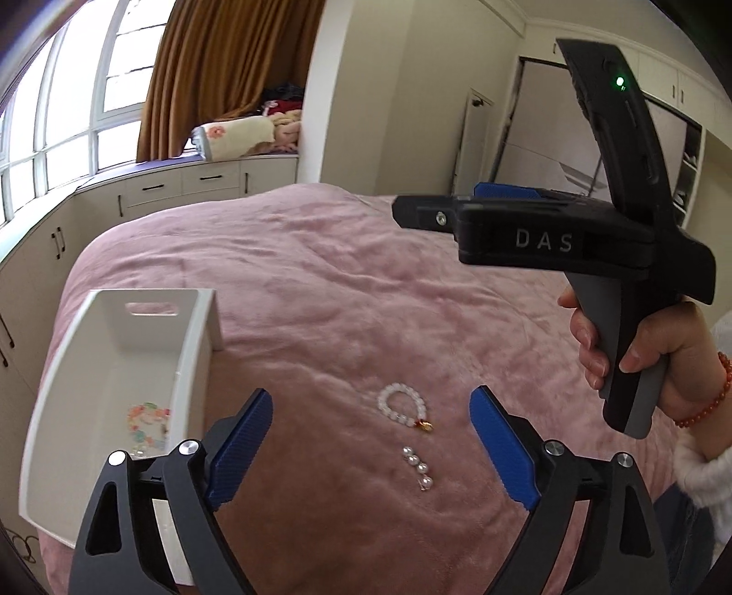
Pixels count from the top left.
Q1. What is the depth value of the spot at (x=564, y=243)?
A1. Roughly 0.078 m.

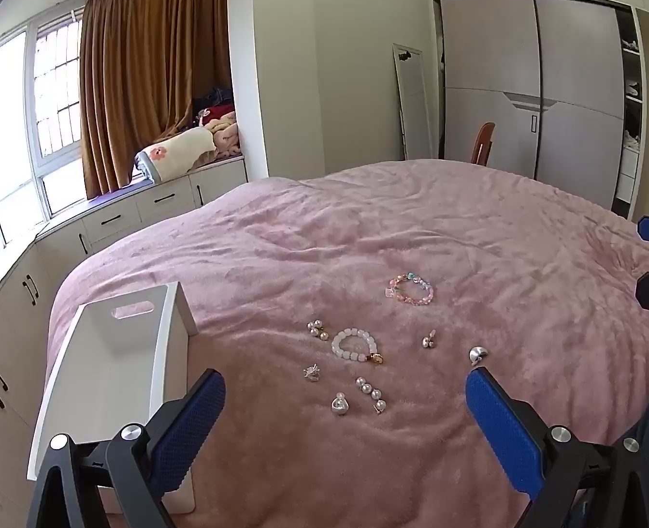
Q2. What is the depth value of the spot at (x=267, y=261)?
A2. Roughly 0.596 m.

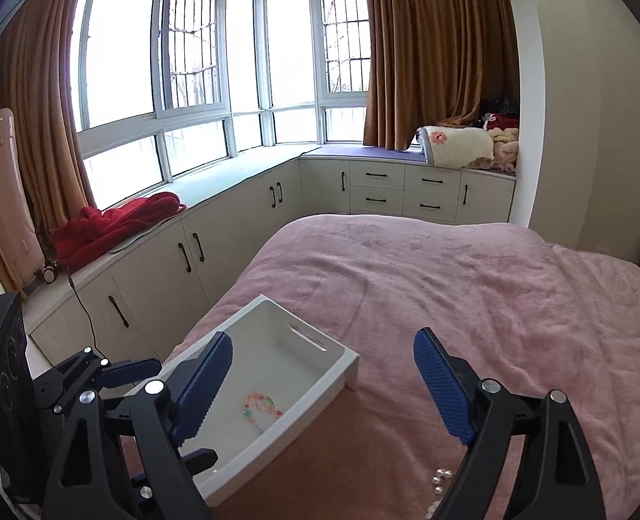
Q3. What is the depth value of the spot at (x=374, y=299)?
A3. Roughly 0.515 m.

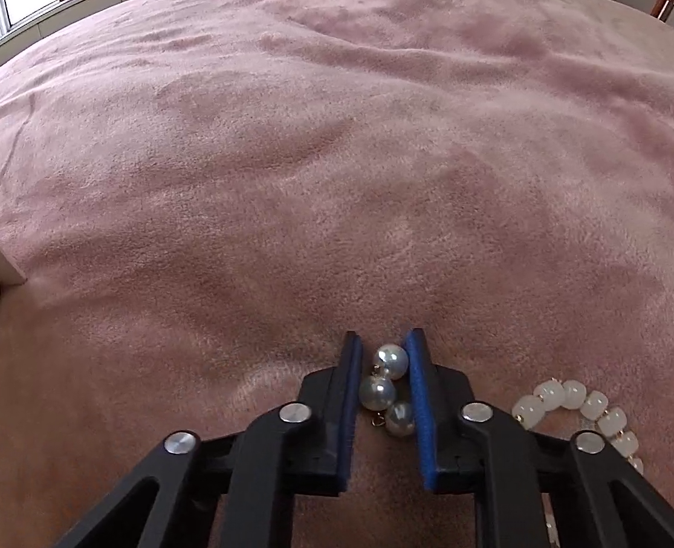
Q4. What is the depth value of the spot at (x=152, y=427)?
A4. Roughly 0.101 m.

